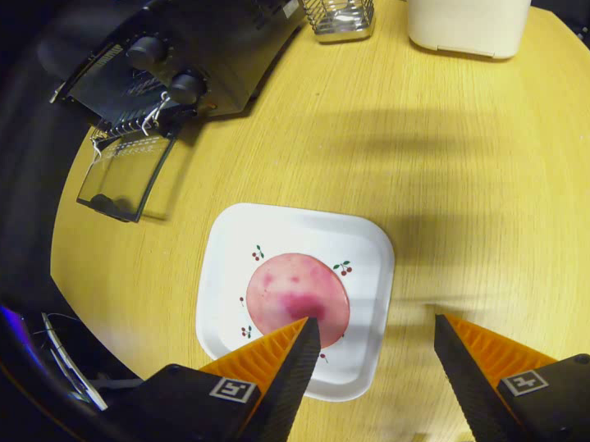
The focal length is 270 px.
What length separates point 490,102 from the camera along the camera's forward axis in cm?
17.6

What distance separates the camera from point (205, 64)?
0.198m

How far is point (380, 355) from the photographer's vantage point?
163 millimetres

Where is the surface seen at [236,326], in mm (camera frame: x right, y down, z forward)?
(-58, 105, 219)

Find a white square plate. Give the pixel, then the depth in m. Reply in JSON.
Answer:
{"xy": [230, 243], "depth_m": 0.244}

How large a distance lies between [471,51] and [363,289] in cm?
29.5

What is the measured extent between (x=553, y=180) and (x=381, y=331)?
19.2 cm

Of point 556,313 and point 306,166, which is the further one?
point 306,166

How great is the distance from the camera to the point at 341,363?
17.2 cm

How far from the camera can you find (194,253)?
0.264m

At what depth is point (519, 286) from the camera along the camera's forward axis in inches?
5.19

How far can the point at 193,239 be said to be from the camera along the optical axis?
271mm

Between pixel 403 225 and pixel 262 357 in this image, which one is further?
pixel 403 225

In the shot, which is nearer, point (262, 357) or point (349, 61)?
point (262, 357)

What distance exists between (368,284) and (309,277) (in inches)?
1.69

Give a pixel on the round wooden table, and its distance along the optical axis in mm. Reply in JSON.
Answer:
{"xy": [500, 177], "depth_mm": 158}

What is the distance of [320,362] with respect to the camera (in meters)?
0.180

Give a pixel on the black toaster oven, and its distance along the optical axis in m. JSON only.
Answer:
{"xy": [206, 46], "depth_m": 0.185}

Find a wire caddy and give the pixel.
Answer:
(339, 9)

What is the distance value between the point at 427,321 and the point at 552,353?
0.108 meters

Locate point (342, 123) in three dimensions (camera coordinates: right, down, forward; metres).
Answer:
(0.040, -0.104, 0.232)
